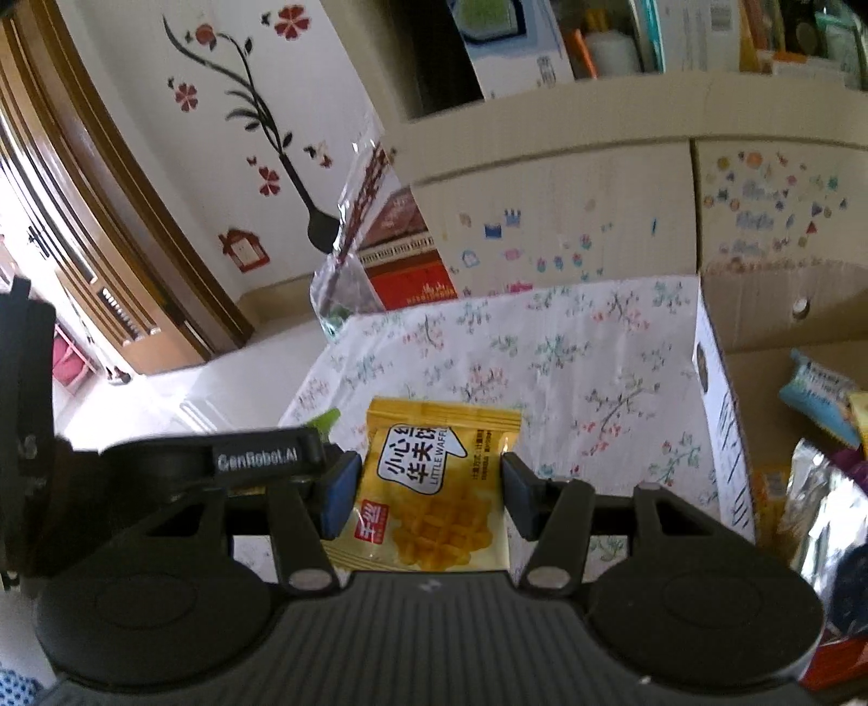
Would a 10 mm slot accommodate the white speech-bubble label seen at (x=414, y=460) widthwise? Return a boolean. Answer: false
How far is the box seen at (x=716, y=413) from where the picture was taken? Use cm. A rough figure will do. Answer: It's about 20 cm away.
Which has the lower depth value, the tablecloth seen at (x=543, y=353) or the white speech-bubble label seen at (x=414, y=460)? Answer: Pretty sure it's the white speech-bubble label.
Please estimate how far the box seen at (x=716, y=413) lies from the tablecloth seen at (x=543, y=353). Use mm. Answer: Looks like 162 mm.
